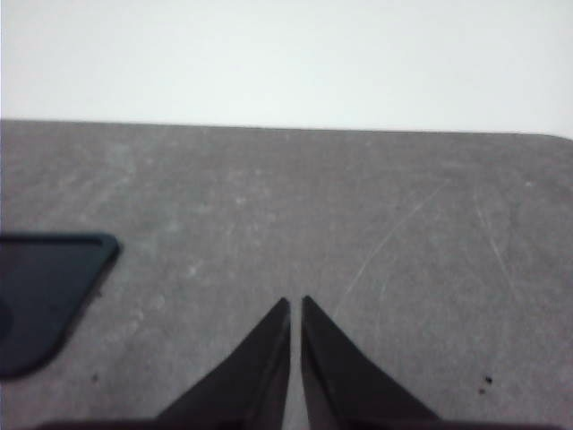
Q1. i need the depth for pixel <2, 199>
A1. The depth is 45.7 centimeters.

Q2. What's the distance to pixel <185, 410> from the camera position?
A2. About 6.9 centimeters.

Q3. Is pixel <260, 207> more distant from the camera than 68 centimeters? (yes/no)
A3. No.

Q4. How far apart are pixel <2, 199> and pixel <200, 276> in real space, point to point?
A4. Roughly 27.7 centimeters in a straight line.

